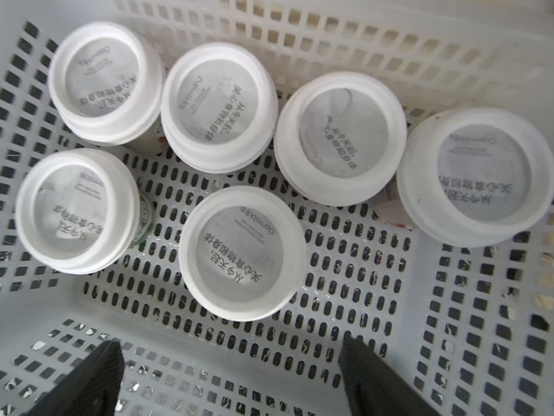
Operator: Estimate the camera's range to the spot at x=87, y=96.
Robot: around 0.148 m
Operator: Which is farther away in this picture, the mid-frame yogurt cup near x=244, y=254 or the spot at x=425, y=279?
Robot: the spot at x=425, y=279
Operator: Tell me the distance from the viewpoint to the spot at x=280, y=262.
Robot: around 0.152 m
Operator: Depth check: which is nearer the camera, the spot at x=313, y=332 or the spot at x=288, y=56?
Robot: the spot at x=288, y=56
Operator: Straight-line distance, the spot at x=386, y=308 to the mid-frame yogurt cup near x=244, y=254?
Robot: around 0.137 m
